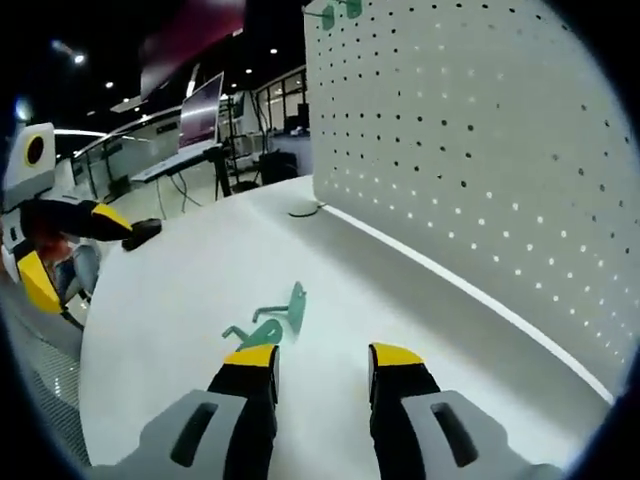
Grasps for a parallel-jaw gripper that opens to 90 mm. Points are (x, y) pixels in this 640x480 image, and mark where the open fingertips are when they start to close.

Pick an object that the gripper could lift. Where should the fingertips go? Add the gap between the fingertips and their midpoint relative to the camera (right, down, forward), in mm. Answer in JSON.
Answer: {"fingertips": [[279, 305], [316, 308]], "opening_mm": 32, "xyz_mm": [-22, 50, 172]}

